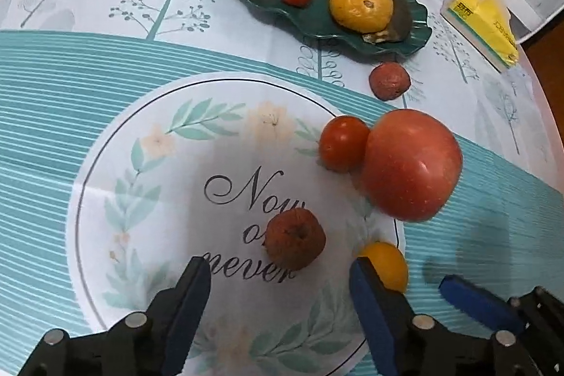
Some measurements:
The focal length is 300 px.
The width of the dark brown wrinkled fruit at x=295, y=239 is 3 cm.
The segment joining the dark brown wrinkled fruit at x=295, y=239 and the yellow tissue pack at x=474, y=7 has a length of 42 cm.
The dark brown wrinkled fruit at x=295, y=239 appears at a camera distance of 14 cm.
